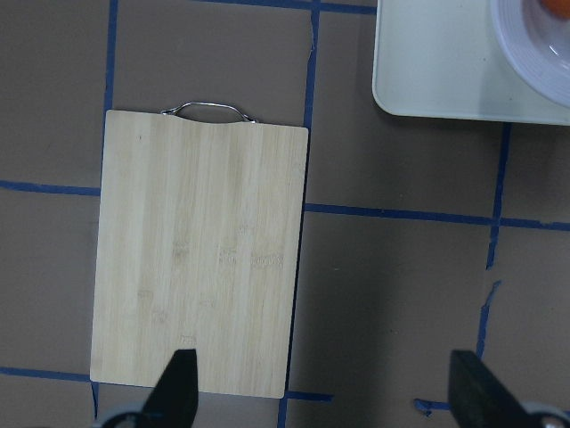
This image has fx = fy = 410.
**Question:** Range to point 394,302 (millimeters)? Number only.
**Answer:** 511

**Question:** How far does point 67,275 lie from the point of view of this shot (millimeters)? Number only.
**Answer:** 514

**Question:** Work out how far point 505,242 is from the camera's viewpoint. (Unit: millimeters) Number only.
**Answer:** 500

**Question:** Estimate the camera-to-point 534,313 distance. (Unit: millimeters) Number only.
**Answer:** 507

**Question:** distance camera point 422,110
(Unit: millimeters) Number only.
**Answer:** 491

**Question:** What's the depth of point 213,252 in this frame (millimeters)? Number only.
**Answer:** 503

